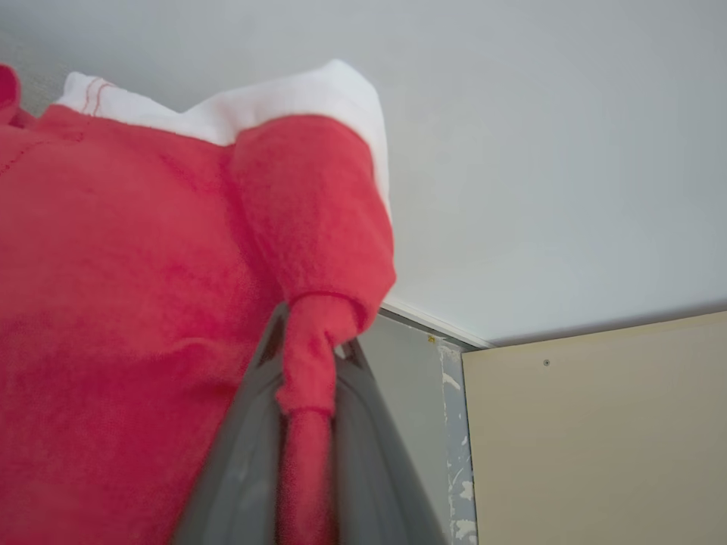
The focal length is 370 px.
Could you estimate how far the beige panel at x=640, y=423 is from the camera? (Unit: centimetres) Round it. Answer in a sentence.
The beige panel at x=640, y=423 sits 67 centimetres from the camera.

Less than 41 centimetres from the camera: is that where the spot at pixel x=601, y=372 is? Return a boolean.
false

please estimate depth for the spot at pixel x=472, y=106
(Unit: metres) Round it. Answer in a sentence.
The spot at pixel x=472, y=106 has a depth from the camera of 0.35 metres.

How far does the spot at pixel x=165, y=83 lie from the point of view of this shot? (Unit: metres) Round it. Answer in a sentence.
Seen from the camera, the spot at pixel x=165, y=83 lies at a depth of 0.33 metres.

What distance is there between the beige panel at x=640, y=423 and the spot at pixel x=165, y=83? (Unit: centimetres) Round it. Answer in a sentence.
The distance from the beige panel at x=640, y=423 to the spot at pixel x=165, y=83 is 86 centimetres.

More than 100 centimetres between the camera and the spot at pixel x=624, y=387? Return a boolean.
false

